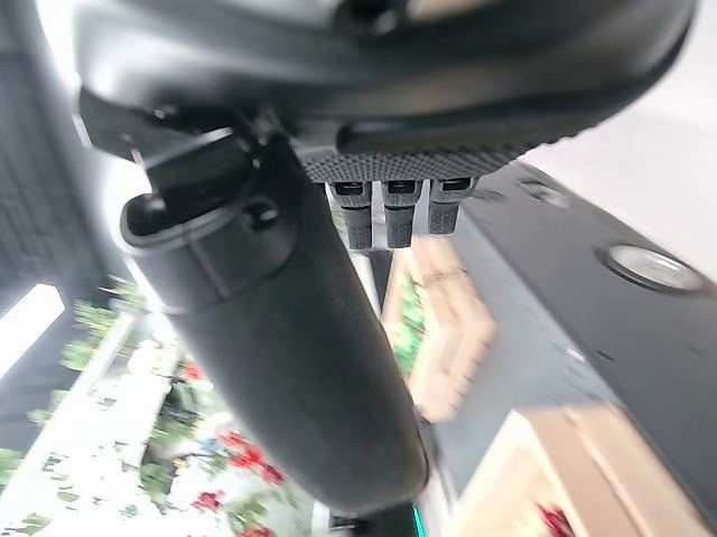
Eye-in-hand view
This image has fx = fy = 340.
pixel (213, 363) distance to camera	67 millimetres.
point-to-point distance pixel (328, 151)–pixel (205, 62)	28 millimetres.
nearest to cam (pixel (205, 62)|pixel (490, 299))	Pixel (205, 62).
distance camera to pixel (328, 151)	68 millimetres.
camera-nearest of pixel (630, 449) and pixel (408, 200)	Pixel (408, 200).
